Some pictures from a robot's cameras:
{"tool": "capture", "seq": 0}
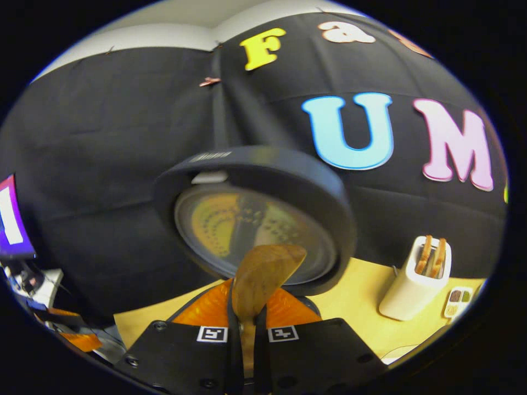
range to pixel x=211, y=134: 88.0 centimeters.
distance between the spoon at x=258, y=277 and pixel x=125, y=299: 115.8 centimeters.
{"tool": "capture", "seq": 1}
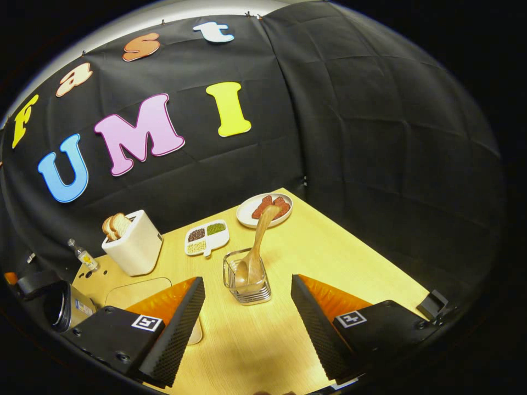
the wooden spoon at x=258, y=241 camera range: 31.6 centimeters.
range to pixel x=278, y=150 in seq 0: 12.6 centimeters.
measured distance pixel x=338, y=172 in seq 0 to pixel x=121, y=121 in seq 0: 104.8 centimeters.
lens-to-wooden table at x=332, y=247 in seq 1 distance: 40.8 centimeters.
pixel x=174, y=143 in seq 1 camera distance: 64.4 centimeters.
